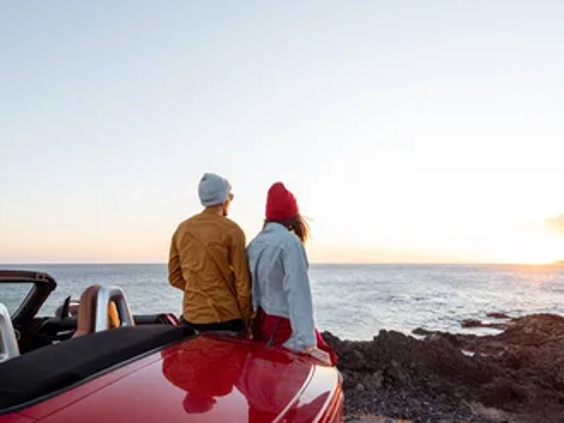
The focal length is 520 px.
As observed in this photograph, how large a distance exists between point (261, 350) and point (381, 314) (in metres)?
27.8

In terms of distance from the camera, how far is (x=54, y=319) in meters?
3.93

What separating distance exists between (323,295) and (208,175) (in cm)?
3993

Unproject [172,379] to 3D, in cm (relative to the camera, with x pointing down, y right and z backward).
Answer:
(56, -37, -170)

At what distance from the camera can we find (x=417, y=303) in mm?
38012

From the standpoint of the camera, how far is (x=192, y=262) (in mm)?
3855

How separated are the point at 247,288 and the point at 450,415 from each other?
3850 mm

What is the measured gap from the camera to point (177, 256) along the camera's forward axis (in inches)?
161

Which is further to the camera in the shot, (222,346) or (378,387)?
(378,387)

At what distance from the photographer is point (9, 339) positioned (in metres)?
2.17

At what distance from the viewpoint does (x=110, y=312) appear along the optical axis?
2.98 m

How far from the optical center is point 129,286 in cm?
5417

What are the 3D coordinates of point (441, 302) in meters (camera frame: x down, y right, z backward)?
(6.68, 11.36, -40.01)

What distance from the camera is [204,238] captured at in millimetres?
3810

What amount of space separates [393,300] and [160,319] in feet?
122

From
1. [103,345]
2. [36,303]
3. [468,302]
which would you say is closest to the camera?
[103,345]

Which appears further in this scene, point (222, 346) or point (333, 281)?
point (333, 281)

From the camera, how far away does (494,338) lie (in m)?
17.6

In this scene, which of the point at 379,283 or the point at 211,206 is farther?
the point at 379,283

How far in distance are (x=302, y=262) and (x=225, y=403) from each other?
2230 mm

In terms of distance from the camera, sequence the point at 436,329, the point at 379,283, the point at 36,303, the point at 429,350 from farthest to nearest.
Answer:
the point at 379,283
the point at 436,329
the point at 429,350
the point at 36,303

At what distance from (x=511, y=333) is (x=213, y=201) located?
17.5m

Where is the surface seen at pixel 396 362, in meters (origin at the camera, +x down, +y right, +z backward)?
(2.27, 1.67, -8.15)
